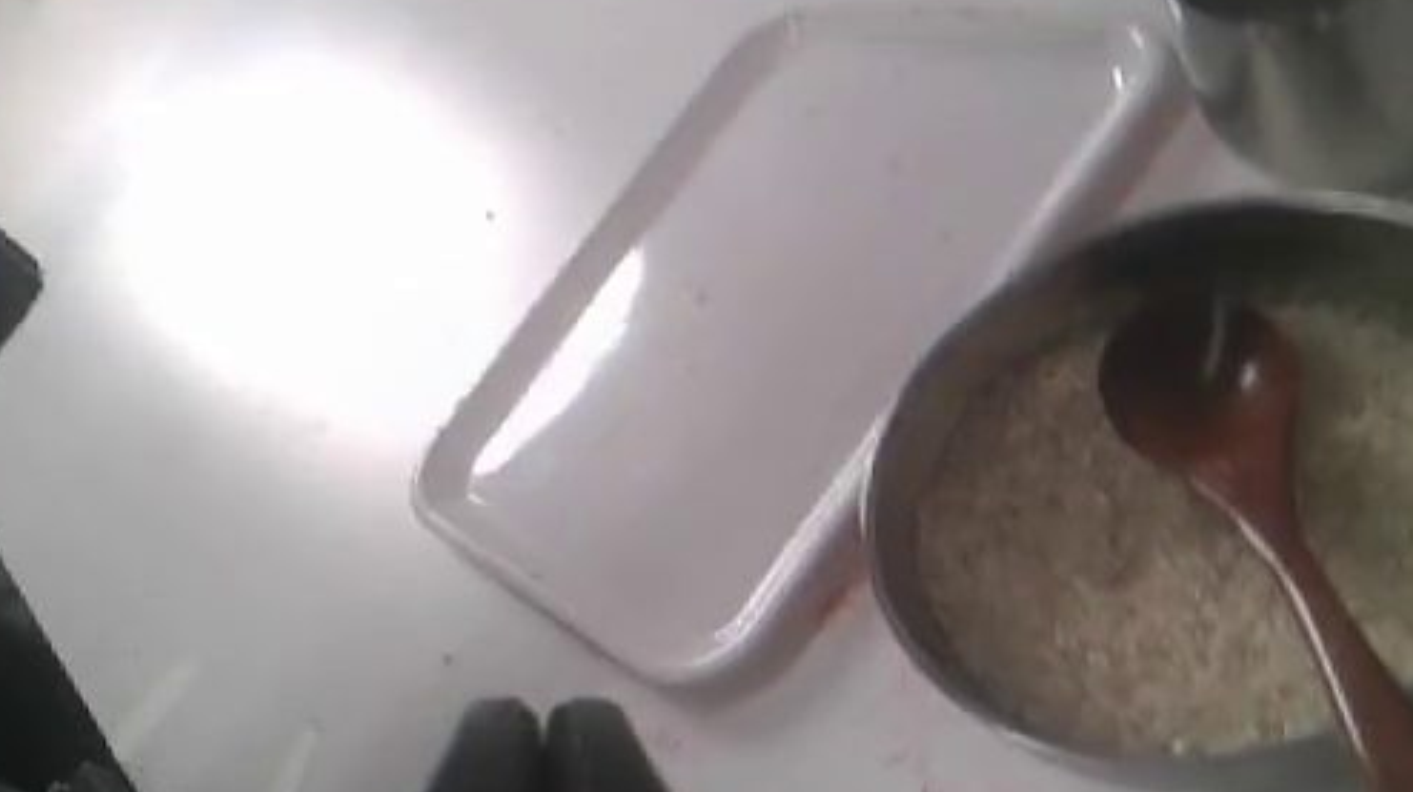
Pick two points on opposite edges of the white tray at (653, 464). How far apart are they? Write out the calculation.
Physical size ~ 27.6 cm
Edges: (563, 618), (1002, 11)
Size in pixels = sqrt((1002 - 563)**2 + (618 - 11)**2) = 749 px
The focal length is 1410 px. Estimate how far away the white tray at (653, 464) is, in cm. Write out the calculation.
Depth = focal length * physical size / size in pixels = 1410 * 27.6 / 749 = 52.0 cm
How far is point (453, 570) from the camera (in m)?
0.521
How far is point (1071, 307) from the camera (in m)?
0.347
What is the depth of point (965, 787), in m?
0.354
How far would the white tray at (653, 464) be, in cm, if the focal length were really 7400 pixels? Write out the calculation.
Depth = focal length * physical size / size in pixels = 7400 * 27.6 / 749 = 272.7 cm
